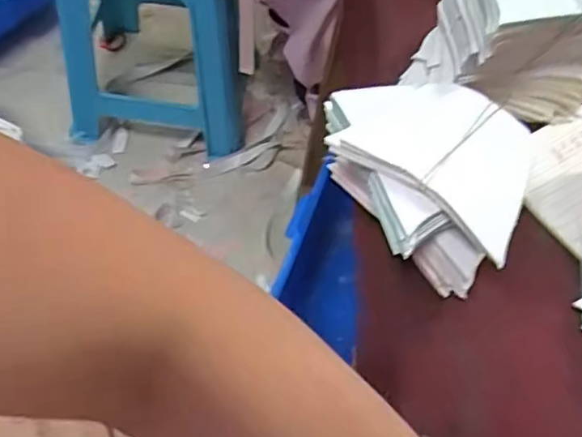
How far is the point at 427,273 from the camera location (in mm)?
423

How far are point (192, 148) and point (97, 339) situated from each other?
3.908 ft

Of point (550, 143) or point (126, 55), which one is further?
point (126, 55)

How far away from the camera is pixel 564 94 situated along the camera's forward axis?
1.662 feet

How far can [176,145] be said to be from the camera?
4.414 feet

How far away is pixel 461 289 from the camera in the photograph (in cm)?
40.2

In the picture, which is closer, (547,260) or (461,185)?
(461,185)

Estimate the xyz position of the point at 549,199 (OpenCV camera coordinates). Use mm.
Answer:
(198, -15, 467)

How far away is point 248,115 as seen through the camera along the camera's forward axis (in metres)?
1.34

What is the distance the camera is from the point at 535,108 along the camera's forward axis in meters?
0.51

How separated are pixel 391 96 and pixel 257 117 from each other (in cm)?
95.1

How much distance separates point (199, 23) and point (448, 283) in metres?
0.82

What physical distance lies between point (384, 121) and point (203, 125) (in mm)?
913

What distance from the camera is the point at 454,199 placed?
37.9cm

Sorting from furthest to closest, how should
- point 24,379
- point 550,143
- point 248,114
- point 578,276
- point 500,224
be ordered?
point 248,114
point 550,143
point 578,276
point 500,224
point 24,379

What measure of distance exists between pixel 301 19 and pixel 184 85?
52.0 centimetres

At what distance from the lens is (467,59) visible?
45.8cm

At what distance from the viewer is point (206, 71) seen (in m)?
1.18

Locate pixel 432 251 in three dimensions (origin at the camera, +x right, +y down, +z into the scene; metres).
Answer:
(0.096, 0.022, 0.412)

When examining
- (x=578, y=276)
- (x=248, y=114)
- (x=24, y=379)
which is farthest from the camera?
(x=248, y=114)

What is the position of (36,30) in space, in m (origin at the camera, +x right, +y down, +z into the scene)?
(-0.597, -0.440, 1.414)

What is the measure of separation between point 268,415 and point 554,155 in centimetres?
40.3

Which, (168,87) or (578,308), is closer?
(578,308)
